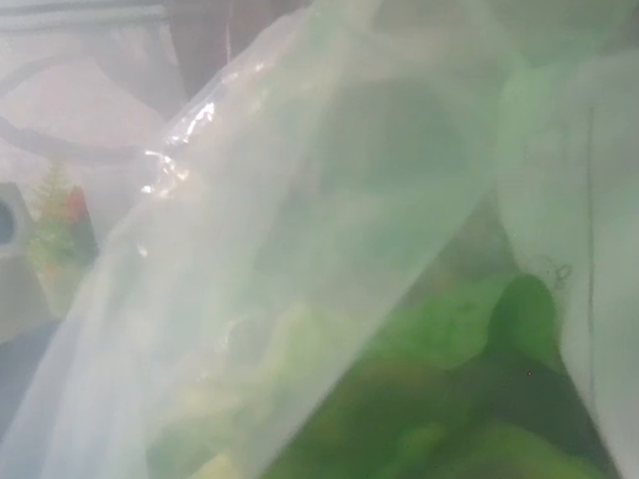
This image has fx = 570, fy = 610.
From the surface at (171, 93) to the surface at (121, 9) it is 99 mm.
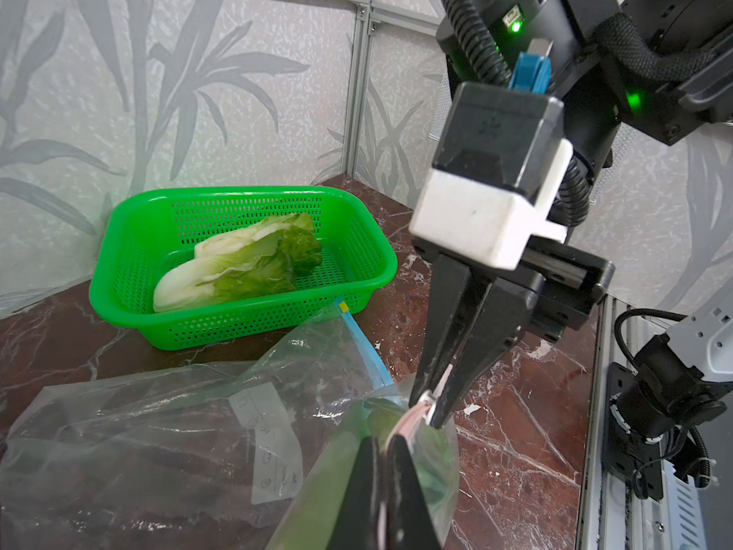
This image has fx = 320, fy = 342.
From the surface at (621, 395) to the surface at (62, 285) it is 843 mm.
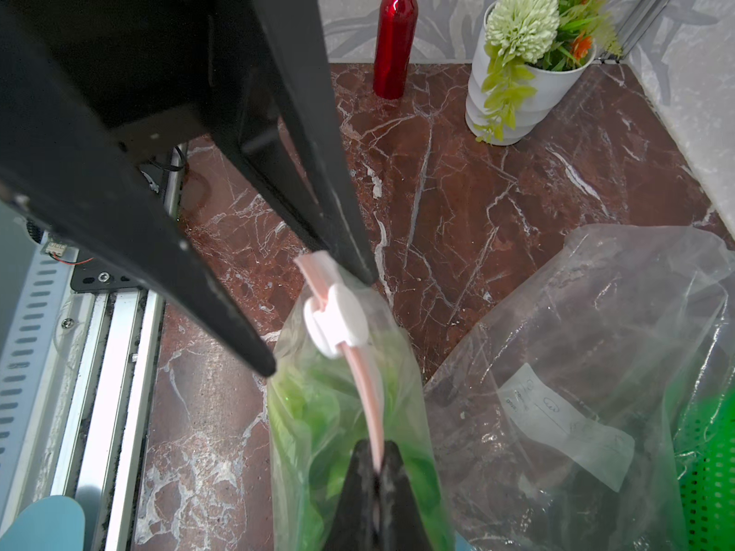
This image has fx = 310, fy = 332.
From the surface at (106, 297) to the surface at (102, 420) it is 112 mm.
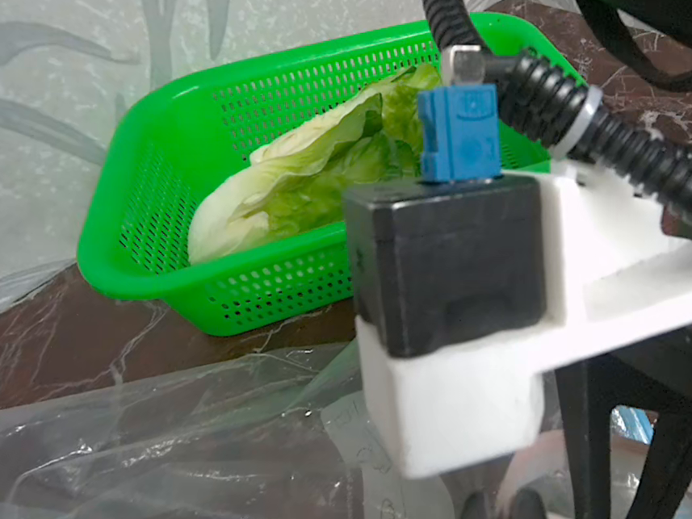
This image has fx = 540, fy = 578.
From the surface at (71, 1) to the surface at (196, 44) it is 105 mm.
